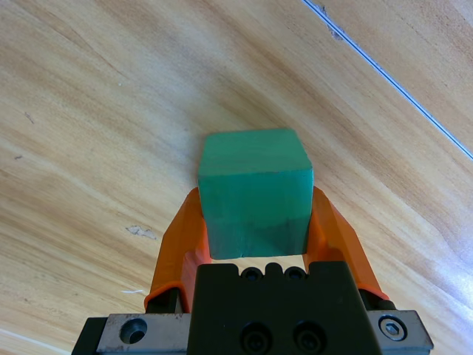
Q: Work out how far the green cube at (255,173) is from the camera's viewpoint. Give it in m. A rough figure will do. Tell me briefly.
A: The z-distance from the camera to the green cube at (255,173) is 0.10m.
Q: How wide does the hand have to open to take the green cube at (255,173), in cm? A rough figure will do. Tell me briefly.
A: A gripper closing on the green cube at (255,173) needs an opening of about 4cm.
